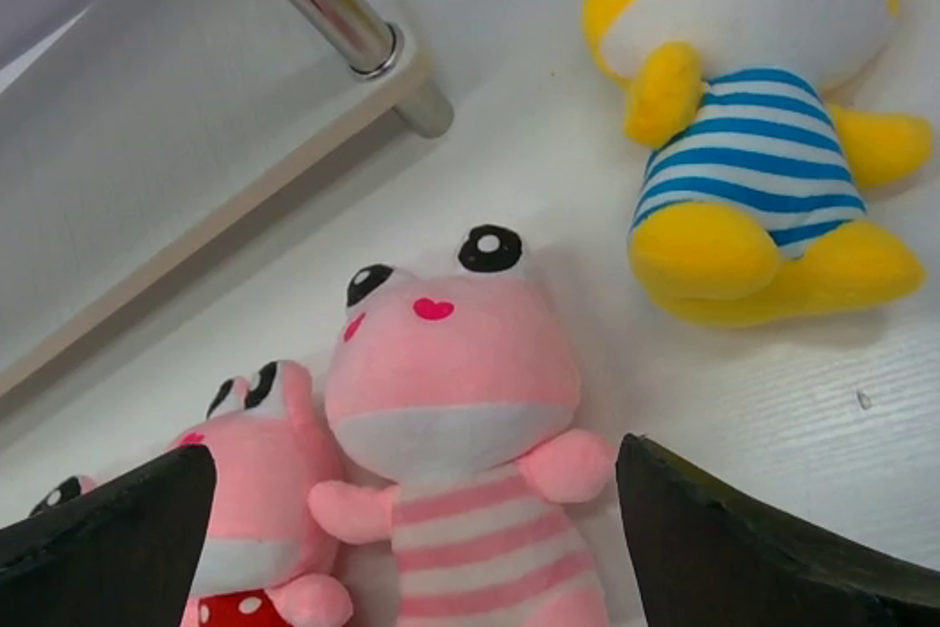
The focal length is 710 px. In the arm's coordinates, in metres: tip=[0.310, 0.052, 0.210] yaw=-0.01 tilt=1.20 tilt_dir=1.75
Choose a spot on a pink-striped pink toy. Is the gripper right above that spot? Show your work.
Pink-striped pink toy: at (453, 392)
Going straight down, the gripper lands at: (588, 506)
Offset right in the picture ≈ -0.037 m
Offset up in the picture ≈ 0.041 m
Picture right, in the arm's axes = (cos(yaw), sin(yaw)) = (cos(-0.01), sin(-0.01)) = (1.000, -0.010)
Picture up, in the arm's axes = (-sin(yaw), cos(yaw)) = (0.010, 1.000)
Move = offset right × picture right + offset up × picture up = -0.037 × (1.000, -0.010) + 0.041 × (0.010, 1.000) = (-0.037, 0.041) m
Goal = tip + move = (0.310, 0.052) + (-0.037, 0.041) = (0.273, 0.093) m
Length of the move = √((-0.037)² + 0.041²) = 0.055 m
Lined up (within 0.02 m)? 0.055 ≥ 0.02, so no
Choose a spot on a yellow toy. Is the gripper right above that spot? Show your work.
Yellow toy: at (725, 32)
Going straight down, the gripper lands at: (588, 506)
Offset right in the picture ≈ 0.071 m
Offset up in the picture ≈ 0.162 m
Picture right, in the arm's axes = (cos(yaw), sin(yaw)) = (cos(-0.01), sin(-0.01)) = (1.000, -0.010)
Picture up, in the arm's axes = (-sin(yaw), cos(yaw)) = (0.010, 1.000)
Move = offset right × picture right + offset up × picture up = 0.071 × (1.000, -0.010) + 0.162 × (0.010, 1.000) = (0.073, 0.161) m
Goal = tip + move = (0.310, 0.052) + (0.073, 0.161) = (0.383, 0.213) m
Length of the move = √(0.073² + 0.161²) = 0.177 m
Lined up (within 0.02 m)? 0.177 ≥ 0.02, so no
